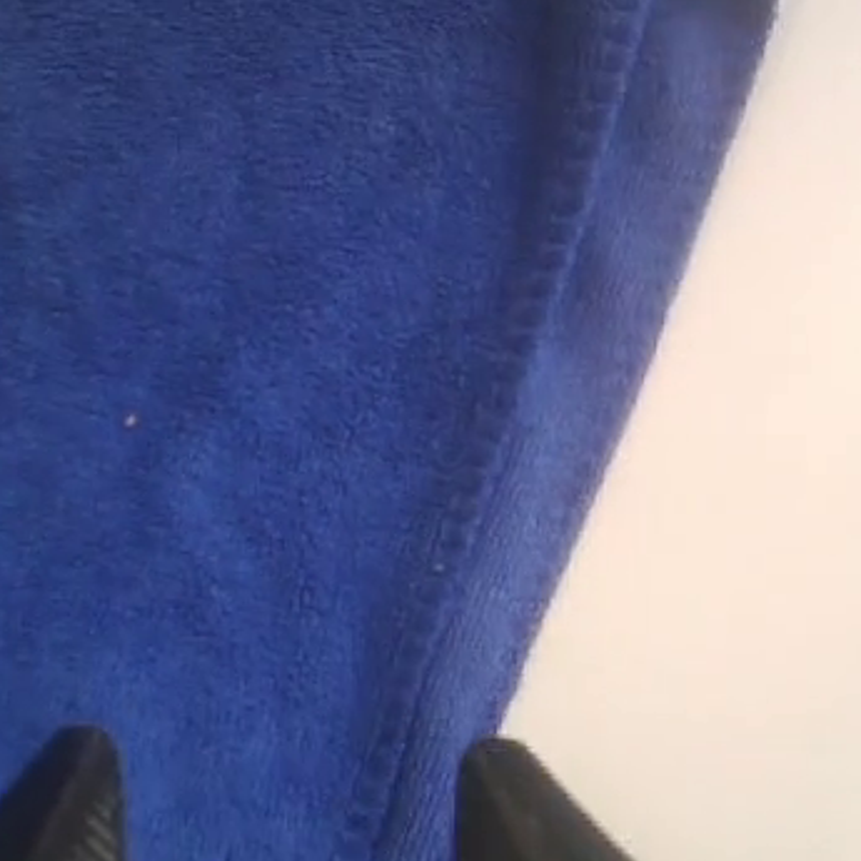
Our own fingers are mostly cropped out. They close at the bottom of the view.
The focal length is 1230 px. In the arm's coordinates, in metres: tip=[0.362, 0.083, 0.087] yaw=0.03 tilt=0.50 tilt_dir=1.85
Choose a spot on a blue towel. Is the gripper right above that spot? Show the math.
Blue towel: pixel (13, 348)
Going straight down, the gripper lands at: (332, 766)
Offset right in the image ≈ -0.055 m
Offset up in the image ≈ 0.069 m
Image right, in the arm's axes = (cos(yaw), sin(yaw)) = (cos(0.03), sin(0.03)) = (1.000, 0.030)
Image up, in the arm's axes = (-sin(yaw), cos(yaw)) = (-0.030, 1.000)
Move = offset right * image right + offset up * image up = -0.055 * (1.000, 0.030) + 0.069 * (-0.030, 1.000) = (-0.057, 0.067) m
Target = tip + move = (0.362, 0.083) + (-0.057, 0.067) = (0.305, 0.150) m
Distance to move = sqrt((-0.057)^2 + 0.067^2) = 0.088 m
Lined up (within 0.02 m)? 0.088 >= 0.02, so no
